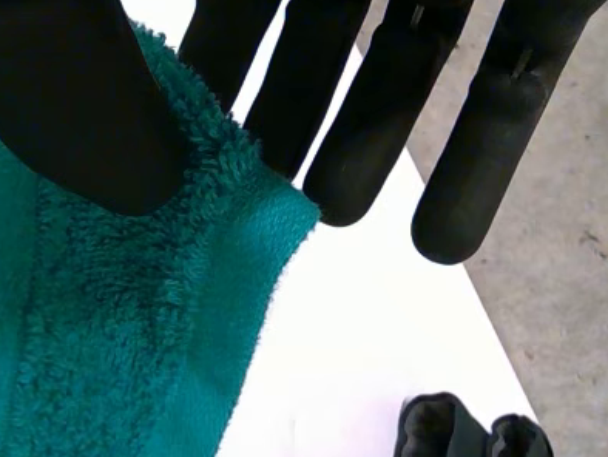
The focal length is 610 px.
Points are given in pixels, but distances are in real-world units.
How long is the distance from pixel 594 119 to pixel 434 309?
223mm

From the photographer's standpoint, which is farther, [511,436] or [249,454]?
[511,436]

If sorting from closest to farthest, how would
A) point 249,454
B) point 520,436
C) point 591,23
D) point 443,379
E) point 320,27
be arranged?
point 320,27
point 249,454
point 520,436
point 443,379
point 591,23

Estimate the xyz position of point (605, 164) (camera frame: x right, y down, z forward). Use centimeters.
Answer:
(25.0, -5.3, 52.4)

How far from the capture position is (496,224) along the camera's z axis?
55.9 cm

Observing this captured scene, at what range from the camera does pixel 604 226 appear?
53.2cm

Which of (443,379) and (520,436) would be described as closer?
(520,436)

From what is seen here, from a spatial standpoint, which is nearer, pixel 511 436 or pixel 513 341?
pixel 511 436

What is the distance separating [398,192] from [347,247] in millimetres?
146

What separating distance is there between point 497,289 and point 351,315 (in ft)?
0.934

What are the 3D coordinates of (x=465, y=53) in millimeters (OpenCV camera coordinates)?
(142, -155, 553)

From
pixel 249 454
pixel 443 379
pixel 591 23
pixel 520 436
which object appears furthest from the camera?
pixel 591 23

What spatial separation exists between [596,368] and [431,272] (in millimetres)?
199

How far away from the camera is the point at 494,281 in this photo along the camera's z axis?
571 millimetres

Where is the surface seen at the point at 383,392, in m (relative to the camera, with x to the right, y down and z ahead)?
(0.042, 0.087, 0.323)

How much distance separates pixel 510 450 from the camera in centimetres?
29.8

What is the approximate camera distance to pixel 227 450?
0.700 feet

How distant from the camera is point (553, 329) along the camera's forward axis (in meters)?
0.558

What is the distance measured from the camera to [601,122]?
0.519 metres

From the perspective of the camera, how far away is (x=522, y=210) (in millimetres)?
553

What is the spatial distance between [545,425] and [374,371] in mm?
325

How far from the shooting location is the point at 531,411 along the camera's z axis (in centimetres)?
54.7

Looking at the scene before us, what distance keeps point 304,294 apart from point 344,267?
0.177ft
